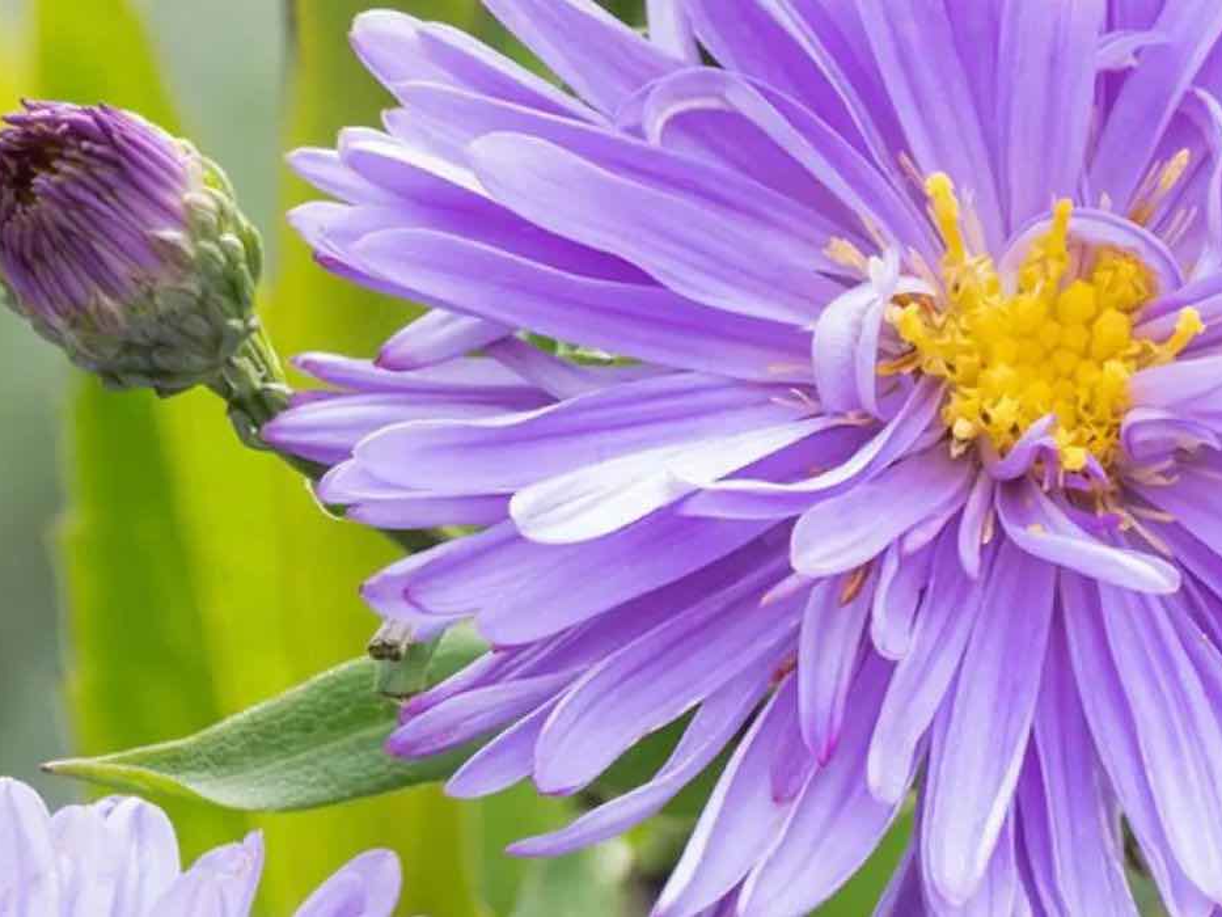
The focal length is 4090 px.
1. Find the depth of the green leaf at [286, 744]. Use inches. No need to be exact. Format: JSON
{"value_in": 5}
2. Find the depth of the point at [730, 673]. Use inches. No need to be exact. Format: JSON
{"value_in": 4}
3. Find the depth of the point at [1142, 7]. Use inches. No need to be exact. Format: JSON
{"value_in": 5}
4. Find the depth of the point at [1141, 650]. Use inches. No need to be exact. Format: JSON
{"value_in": 5}
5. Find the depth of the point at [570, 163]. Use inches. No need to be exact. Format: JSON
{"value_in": 4}
